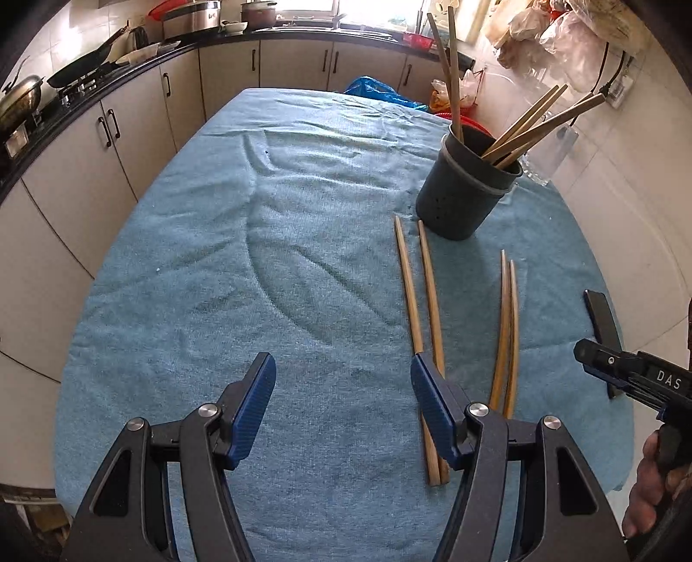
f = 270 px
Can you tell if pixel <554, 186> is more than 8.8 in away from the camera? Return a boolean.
True
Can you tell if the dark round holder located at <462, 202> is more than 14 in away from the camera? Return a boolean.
False
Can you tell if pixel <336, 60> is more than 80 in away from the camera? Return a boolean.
False
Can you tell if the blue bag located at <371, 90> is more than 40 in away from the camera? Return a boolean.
False
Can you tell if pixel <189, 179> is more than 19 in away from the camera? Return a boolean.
False
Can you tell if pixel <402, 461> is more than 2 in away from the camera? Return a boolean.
True
